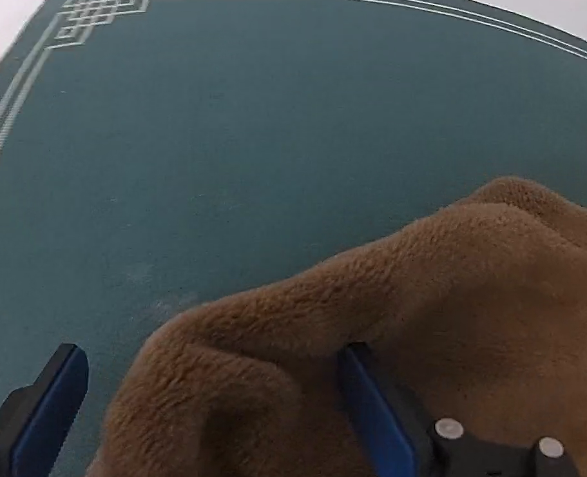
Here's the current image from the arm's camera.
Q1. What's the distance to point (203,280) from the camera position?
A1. about 15.9 centimeters

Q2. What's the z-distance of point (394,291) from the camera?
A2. about 11.3 centimeters

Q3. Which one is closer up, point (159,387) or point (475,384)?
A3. point (159,387)

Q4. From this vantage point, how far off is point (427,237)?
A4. about 11.2 centimeters

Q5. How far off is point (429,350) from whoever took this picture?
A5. about 13.0 centimeters

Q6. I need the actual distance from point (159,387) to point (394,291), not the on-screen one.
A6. about 7.0 centimeters

